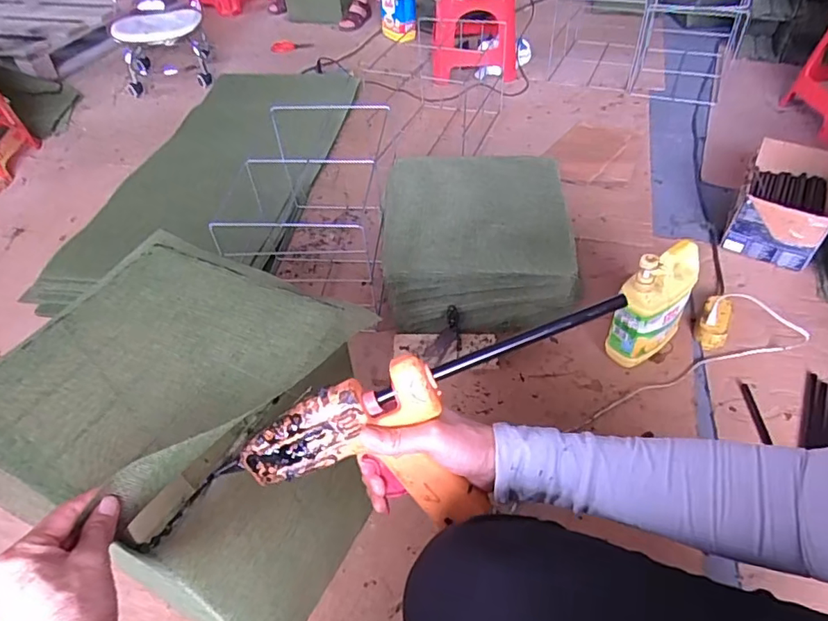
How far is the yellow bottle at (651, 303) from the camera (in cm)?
93.8
